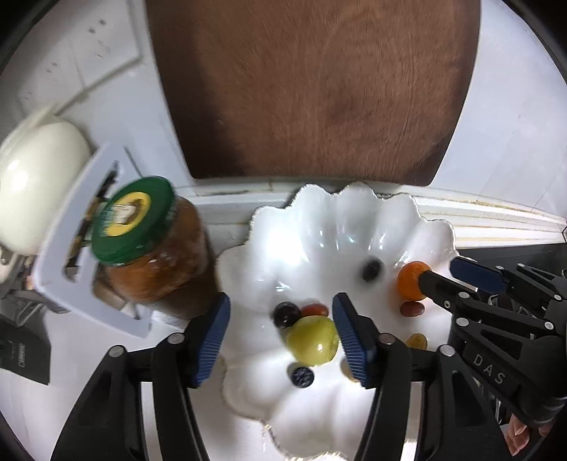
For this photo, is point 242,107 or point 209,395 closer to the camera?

point 242,107

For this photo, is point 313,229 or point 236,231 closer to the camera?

point 313,229

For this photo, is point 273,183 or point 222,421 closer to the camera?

point 222,421

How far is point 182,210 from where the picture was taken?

0.158 m

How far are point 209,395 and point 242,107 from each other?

0.278 m

